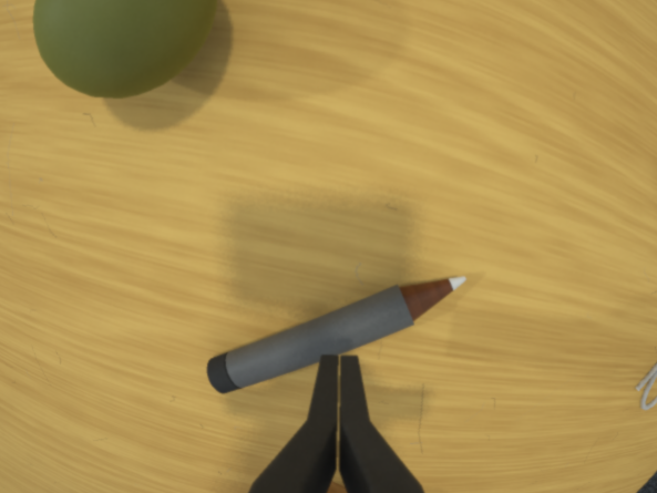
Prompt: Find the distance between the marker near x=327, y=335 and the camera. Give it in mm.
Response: About 124 mm

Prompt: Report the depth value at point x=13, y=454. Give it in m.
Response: About 0.20 m

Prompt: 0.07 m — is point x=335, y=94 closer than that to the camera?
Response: No

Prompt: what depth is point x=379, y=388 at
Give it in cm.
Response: About 15 cm

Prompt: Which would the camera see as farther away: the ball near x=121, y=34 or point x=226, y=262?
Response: Point x=226, y=262

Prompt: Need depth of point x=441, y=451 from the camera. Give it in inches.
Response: About 7 in

